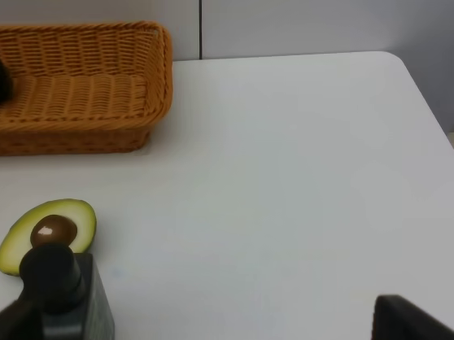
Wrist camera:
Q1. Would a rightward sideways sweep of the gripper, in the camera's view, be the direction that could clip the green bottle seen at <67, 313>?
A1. no

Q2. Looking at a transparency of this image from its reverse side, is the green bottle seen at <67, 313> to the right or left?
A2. right

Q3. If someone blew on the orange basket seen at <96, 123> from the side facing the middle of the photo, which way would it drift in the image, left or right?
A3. left

